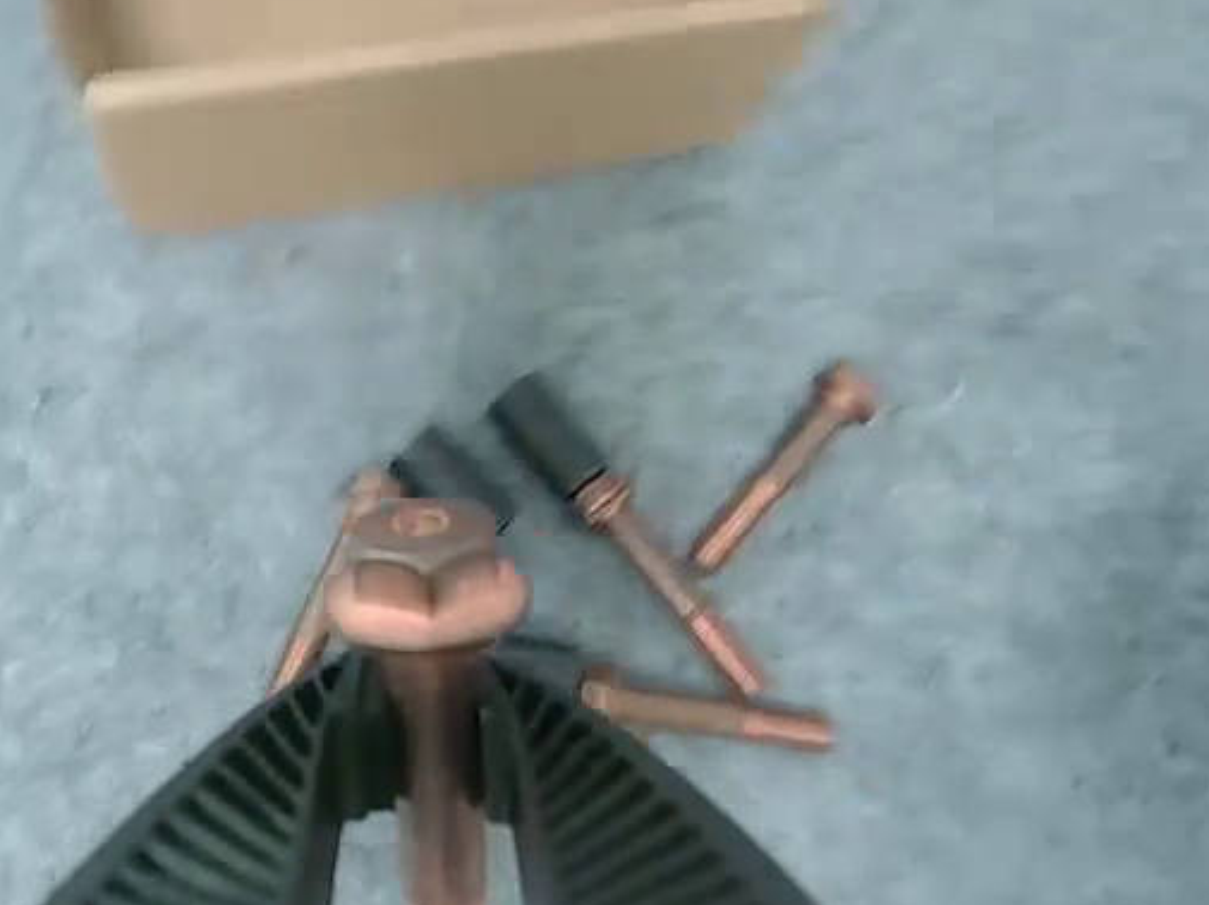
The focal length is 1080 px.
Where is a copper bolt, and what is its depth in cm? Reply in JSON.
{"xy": [843, 401], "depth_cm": 31.8}
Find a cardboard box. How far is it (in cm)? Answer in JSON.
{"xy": [269, 68], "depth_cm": 25.7}
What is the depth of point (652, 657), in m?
0.305
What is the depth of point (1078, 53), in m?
0.373
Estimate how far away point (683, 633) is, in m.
0.308
